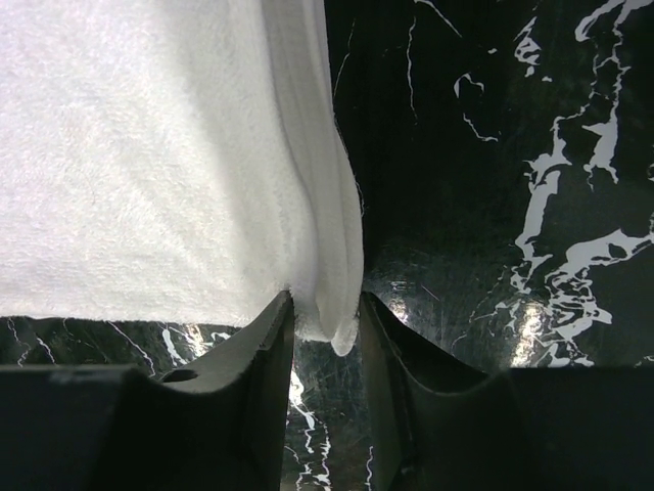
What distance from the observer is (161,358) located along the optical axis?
20.6 cm

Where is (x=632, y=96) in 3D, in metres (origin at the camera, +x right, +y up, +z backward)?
(0.084, 0.043, -0.111)

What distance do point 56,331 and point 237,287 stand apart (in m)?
0.115

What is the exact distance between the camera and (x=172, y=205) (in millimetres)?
149

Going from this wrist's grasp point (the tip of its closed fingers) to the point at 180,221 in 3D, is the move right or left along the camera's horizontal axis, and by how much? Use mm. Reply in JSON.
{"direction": "left", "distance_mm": 56}

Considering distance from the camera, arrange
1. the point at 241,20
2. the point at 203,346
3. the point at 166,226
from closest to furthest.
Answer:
the point at 241,20
the point at 166,226
the point at 203,346

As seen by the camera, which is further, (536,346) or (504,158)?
(536,346)

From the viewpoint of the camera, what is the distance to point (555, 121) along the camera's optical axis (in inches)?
4.62

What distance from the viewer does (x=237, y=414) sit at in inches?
2.36

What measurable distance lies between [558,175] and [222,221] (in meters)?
0.116

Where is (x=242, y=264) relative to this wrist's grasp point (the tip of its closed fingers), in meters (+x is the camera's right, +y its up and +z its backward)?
(-0.033, 0.014, -0.009)

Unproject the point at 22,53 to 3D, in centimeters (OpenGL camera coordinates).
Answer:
(-9.6, 6.1, -12.4)

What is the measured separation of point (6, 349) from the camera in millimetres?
220

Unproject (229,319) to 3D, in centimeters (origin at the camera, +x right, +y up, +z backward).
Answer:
(-4.5, -3.1, -17.8)

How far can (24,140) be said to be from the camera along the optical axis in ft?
0.465

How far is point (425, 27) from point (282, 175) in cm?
6.1

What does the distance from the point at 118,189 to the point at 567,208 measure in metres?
0.159

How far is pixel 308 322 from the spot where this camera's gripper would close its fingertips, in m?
0.018

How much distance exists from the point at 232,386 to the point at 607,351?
0.541 feet

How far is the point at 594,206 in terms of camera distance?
0.130m

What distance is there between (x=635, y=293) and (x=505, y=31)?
0.107 metres

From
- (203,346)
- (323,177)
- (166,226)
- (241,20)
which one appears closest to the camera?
(241,20)

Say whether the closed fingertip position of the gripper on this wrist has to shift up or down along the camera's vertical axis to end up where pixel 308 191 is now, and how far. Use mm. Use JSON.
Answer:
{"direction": "up", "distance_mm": 39}

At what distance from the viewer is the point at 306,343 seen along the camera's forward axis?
18.5 cm

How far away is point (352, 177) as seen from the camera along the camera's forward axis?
0.133 meters

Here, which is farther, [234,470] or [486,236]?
[486,236]

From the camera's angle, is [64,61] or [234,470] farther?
[64,61]
